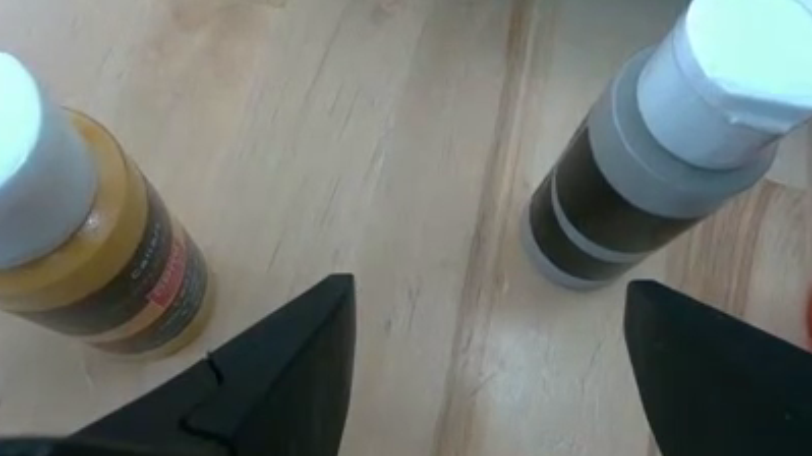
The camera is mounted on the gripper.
fingertips to the grey-capped dark bottle at pixel [672, 123], full move in tool frame pls
I need it in centimetres. Leave out the unit. Positive means right and up and forward. Answer: 3.0, 2.8, 1.1
In which lateral direction, left or right, does the yellow bottle at pixel [21, 214] sit relative to the gripper? Answer: left
For the yellow bottle at pixel [21, 214], give the up-or-down offset from the gripper's boresight in the wrist image. I need it in centimetres. Leave out the unit. Use signs: + is up. Answer: 2.2
